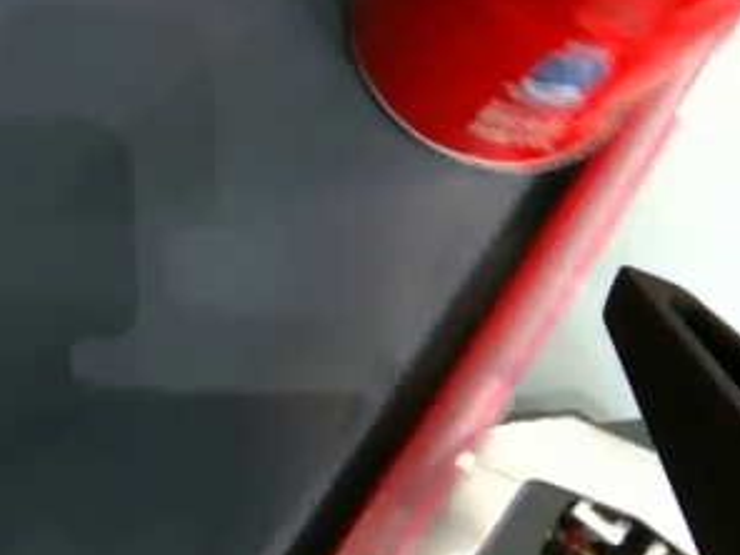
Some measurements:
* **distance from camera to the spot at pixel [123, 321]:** 6.5 in
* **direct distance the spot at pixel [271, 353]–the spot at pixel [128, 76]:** 2.8 in
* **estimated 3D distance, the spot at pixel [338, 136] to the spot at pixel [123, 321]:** 2.5 in
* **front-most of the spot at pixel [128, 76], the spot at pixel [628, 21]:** The spot at pixel [628, 21]
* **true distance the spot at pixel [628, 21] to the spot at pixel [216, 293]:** 3.5 in
